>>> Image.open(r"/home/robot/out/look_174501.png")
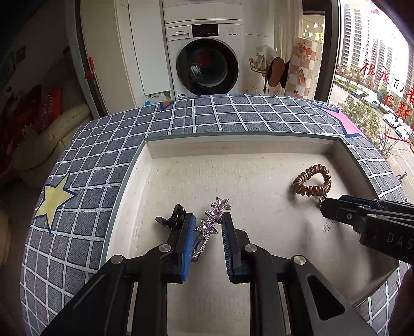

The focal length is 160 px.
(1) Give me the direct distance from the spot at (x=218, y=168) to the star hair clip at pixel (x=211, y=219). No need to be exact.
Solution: around 8 cm
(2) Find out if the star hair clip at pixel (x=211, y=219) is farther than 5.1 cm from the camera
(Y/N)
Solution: Y
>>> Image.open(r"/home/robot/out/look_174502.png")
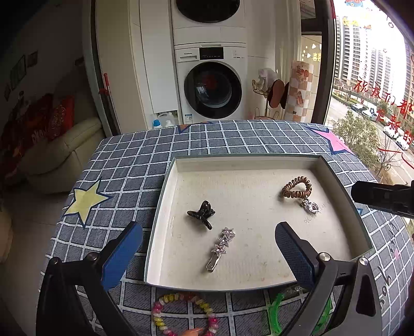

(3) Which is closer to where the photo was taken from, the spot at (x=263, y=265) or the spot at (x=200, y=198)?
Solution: the spot at (x=263, y=265)
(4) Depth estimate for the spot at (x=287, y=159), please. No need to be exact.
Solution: around 27 cm
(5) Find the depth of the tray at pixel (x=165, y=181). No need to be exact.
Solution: around 23 cm
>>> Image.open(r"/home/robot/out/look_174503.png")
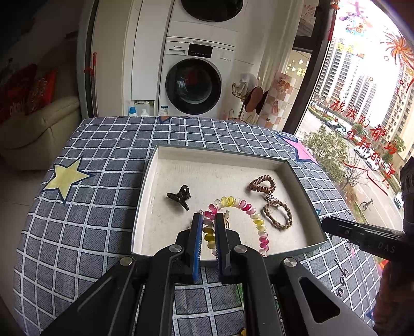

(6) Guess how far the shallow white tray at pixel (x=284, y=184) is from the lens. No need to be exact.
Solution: around 33 cm
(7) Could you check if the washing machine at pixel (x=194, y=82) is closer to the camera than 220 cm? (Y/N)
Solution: Y
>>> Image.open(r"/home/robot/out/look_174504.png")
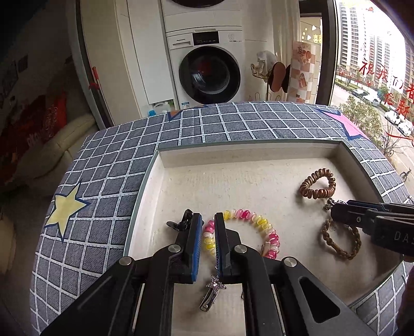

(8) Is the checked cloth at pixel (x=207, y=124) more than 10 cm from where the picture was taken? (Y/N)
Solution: Y
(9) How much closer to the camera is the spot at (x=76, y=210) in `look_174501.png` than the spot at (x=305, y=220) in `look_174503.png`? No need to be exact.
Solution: 9 cm
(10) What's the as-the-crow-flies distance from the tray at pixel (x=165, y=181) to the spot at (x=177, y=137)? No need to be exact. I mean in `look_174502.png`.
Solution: around 20 cm
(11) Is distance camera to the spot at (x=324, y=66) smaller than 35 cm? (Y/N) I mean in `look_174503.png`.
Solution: N
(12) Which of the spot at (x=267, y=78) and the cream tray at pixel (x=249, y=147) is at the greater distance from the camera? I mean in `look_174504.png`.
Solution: the spot at (x=267, y=78)
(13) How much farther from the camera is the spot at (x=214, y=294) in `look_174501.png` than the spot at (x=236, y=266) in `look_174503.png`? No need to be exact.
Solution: 4 cm
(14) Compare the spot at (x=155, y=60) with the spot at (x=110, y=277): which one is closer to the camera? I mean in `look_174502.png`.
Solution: the spot at (x=110, y=277)
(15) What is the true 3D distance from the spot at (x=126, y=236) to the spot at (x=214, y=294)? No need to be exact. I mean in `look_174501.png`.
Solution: around 10 cm
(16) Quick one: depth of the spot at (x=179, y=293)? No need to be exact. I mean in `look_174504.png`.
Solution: around 11 cm
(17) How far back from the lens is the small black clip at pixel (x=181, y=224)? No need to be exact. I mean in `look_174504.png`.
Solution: around 15 cm
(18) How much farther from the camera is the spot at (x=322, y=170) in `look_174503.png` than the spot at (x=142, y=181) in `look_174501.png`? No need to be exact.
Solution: 25 cm
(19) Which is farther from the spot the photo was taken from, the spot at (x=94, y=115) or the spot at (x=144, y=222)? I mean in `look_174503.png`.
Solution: the spot at (x=94, y=115)
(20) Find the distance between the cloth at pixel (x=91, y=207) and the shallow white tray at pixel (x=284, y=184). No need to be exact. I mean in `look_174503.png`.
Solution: around 38 cm
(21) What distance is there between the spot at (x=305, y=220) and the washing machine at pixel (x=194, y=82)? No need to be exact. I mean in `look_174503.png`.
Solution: around 125 cm
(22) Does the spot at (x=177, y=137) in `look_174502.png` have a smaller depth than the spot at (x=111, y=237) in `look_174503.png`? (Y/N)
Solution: N
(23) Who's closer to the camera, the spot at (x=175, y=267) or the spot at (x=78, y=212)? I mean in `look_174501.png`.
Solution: the spot at (x=175, y=267)
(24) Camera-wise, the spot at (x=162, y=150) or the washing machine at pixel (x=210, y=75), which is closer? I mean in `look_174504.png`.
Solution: the spot at (x=162, y=150)
